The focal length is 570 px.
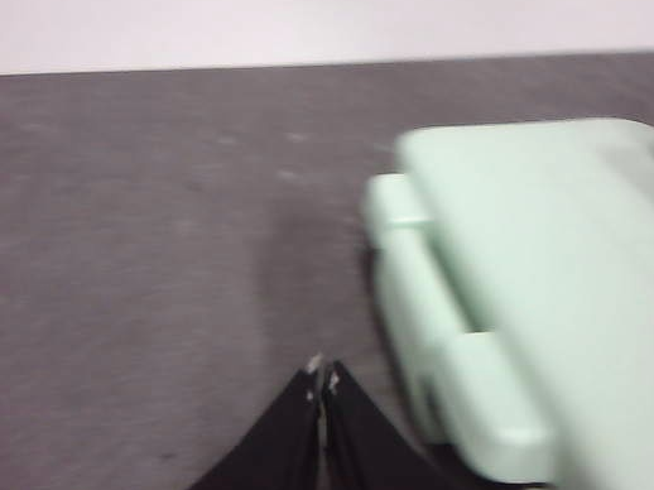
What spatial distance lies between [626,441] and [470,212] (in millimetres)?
126

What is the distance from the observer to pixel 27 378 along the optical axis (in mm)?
297

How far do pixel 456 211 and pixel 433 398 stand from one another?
9.1 centimetres

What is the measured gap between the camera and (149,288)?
1.165 feet

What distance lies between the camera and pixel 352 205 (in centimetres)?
43.9

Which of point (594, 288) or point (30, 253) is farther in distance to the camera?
point (30, 253)

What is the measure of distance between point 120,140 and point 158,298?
230 mm

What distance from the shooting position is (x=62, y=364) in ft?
1.00

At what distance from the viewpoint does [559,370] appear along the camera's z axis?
19.2cm

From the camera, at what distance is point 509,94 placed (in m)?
0.62

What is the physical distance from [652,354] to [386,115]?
417mm

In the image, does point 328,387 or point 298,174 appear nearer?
point 328,387

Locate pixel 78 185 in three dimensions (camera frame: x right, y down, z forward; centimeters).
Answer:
(-19.7, -4.8, 45.6)

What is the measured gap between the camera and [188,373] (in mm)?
302

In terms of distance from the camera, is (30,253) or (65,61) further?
(65,61)

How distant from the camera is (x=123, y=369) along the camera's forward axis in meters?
0.30

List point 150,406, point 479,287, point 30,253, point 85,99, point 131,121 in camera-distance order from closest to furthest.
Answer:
point 479,287, point 150,406, point 30,253, point 131,121, point 85,99

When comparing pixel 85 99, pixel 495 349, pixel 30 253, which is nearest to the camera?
pixel 495 349

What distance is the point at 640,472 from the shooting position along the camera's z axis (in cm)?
16.2

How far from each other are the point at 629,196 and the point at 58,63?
1.995 feet

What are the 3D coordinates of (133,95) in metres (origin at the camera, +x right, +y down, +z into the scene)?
(-0.206, -0.159, 0.610)

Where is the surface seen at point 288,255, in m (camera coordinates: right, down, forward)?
(-0.026, 0.007, 0.386)

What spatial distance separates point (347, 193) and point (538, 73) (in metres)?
0.36
